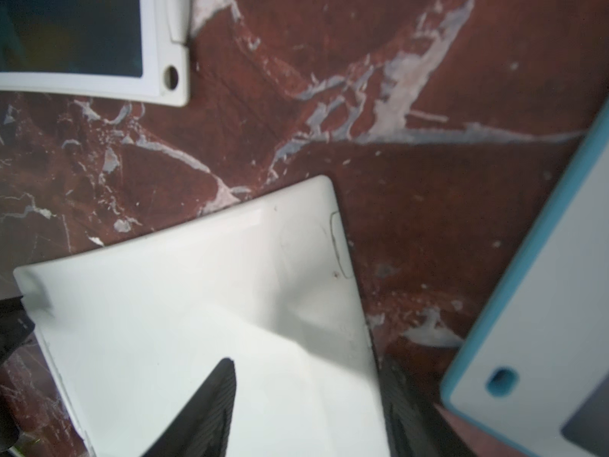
In the gripper's camera frame, the direction toward the white-framed tablet at [95, 48] is up.
Compared with the jaws, the white-framed tablet at [95, 48] is off to the left.
From the viewpoint of this photo, the white-framed tablet at [95, 48] is 11.1 cm away.
